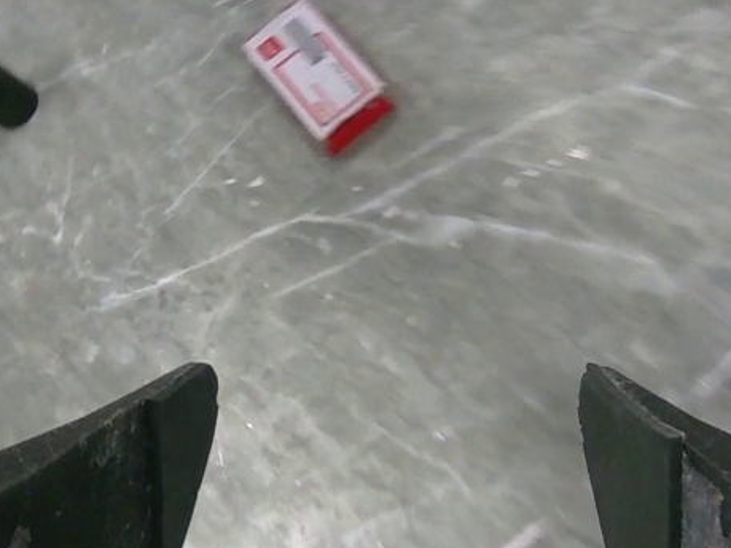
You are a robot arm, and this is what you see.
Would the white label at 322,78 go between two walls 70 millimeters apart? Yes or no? Yes.
